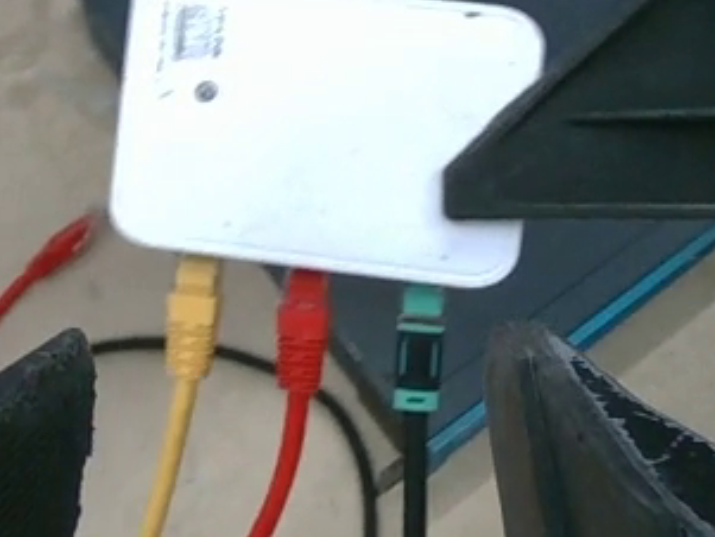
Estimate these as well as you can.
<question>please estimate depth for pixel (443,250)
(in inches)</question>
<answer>about 10.0 in</answer>
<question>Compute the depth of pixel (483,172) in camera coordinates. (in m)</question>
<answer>about 0.245 m</answer>
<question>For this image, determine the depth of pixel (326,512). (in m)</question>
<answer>about 0.444 m</answer>
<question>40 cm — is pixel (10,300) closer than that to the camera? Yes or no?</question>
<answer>no</answer>
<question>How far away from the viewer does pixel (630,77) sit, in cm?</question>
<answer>about 23.6 cm</answer>
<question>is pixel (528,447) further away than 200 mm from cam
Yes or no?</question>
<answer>no</answer>
